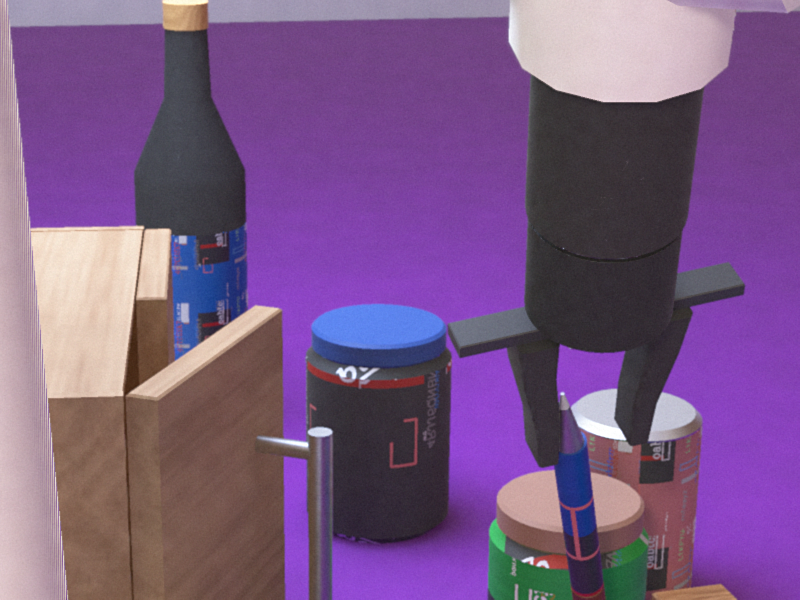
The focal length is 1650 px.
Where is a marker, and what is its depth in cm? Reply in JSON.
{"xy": [578, 509], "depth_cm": 68.5}
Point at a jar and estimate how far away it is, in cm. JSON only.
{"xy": [541, 544], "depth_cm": 78.9}
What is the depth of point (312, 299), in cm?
147.2
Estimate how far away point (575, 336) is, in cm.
59.8
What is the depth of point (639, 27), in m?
0.500
